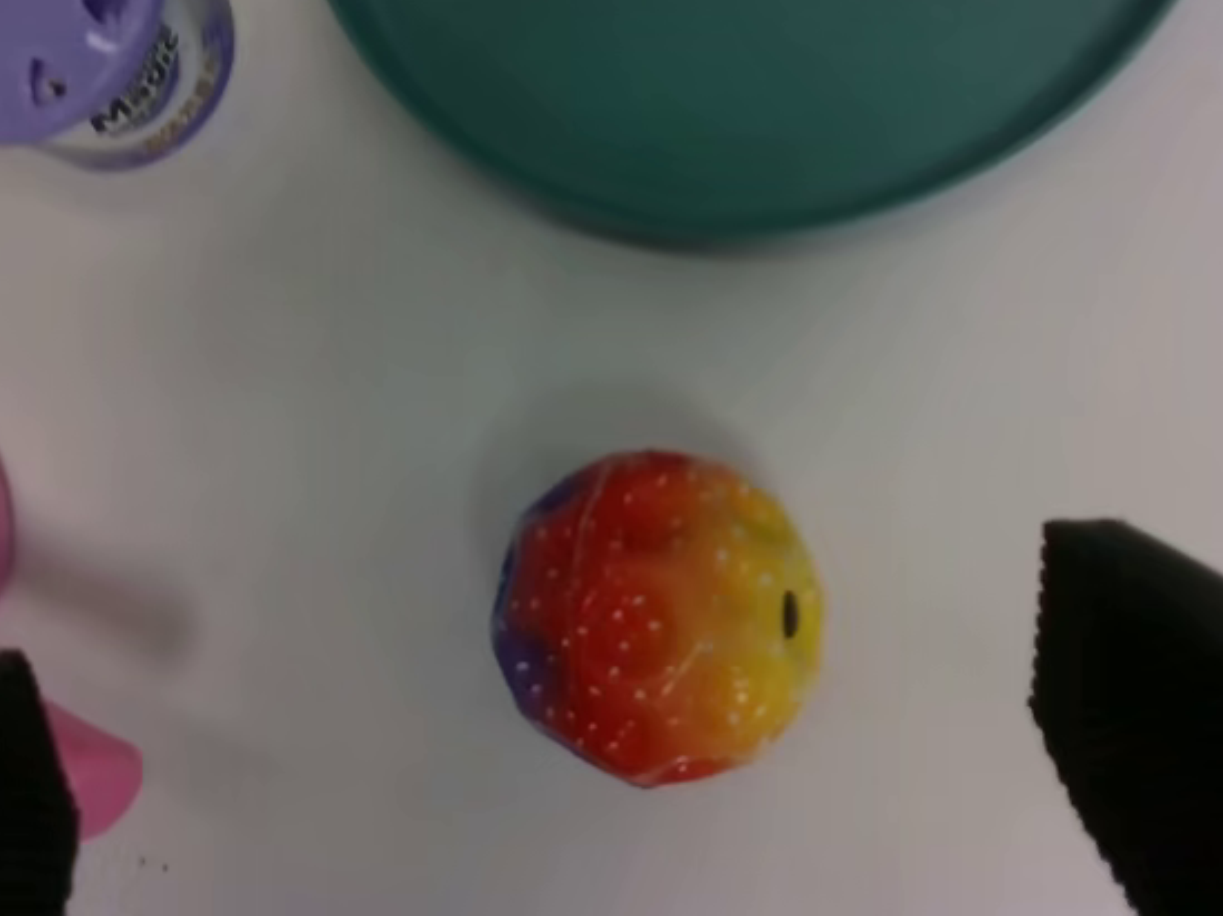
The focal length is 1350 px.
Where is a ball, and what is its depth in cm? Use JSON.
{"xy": [660, 614], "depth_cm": 25.5}
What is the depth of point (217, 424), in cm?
34.9
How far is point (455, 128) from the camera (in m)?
0.349
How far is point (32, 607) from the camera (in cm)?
34.8
